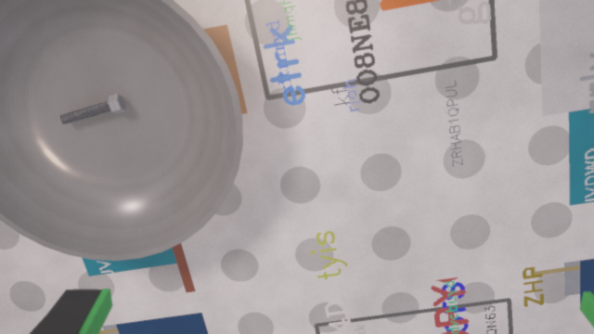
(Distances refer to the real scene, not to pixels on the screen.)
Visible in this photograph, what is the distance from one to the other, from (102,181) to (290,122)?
0.099 metres

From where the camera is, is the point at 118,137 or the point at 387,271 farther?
the point at 387,271

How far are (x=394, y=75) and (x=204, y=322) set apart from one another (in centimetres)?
17.2

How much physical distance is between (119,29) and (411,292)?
0.200m

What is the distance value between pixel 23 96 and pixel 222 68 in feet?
0.340

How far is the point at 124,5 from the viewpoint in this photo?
0.779ft

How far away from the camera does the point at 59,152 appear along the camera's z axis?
0.274 meters

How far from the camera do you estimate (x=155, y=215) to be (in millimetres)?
272

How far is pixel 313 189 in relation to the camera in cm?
28.1

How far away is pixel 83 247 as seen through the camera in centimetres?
26.7

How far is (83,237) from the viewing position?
27.0 centimetres

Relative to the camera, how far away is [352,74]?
25.8 cm

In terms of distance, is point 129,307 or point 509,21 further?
point 129,307

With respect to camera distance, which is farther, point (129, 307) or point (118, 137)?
point (129, 307)

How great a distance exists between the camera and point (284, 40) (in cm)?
25.3

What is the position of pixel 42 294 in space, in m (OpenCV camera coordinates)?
(-0.143, 0.071, 0.310)

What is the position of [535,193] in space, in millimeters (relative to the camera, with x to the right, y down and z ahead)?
(119, 13, 277)

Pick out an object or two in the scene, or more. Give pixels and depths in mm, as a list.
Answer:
- bowl (110, 157): 274 mm
- bolt (96, 109): 259 mm
